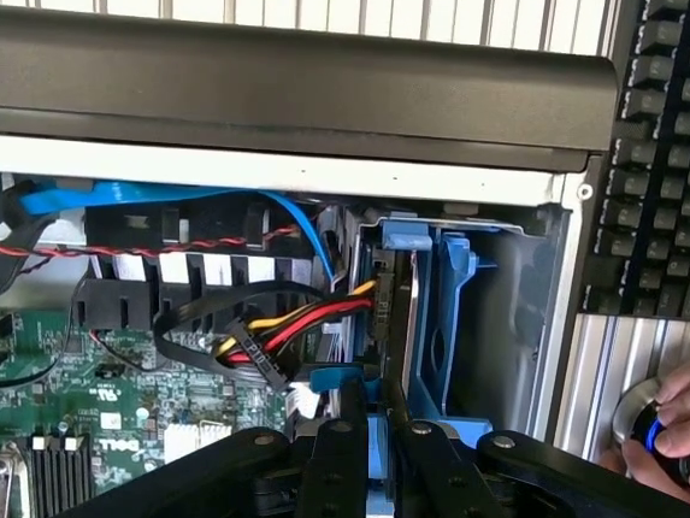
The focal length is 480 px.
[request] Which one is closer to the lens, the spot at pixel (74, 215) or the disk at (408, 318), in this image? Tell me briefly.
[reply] The disk at (408, 318) sits closer.
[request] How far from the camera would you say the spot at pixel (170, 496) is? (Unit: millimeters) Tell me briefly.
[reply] The camera is 81 millimetres from the spot at pixel (170, 496).
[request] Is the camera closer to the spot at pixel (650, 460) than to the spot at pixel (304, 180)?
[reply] no
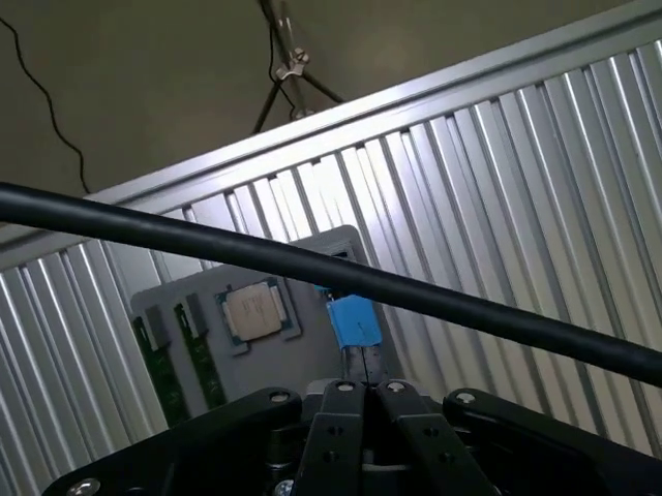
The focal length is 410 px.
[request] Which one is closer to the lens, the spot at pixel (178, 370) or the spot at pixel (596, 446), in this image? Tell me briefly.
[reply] The spot at pixel (596, 446) sits closer.
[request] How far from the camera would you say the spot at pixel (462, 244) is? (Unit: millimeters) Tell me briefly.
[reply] The camera is 349 millimetres from the spot at pixel (462, 244).
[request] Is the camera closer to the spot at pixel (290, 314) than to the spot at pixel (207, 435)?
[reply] no
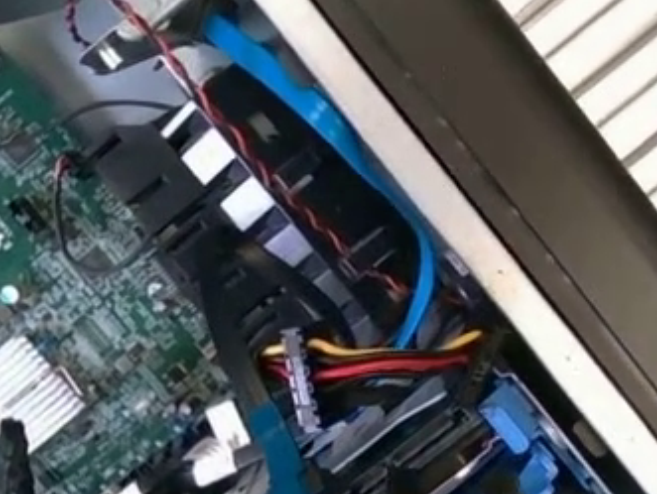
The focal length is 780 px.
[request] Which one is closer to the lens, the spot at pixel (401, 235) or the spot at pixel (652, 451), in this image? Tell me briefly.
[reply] The spot at pixel (652, 451) sits closer.
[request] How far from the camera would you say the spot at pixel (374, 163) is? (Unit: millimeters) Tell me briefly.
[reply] The camera is 210 millimetres from the spot at pixel (374, 163).
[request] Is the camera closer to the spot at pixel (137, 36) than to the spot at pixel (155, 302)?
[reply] yes
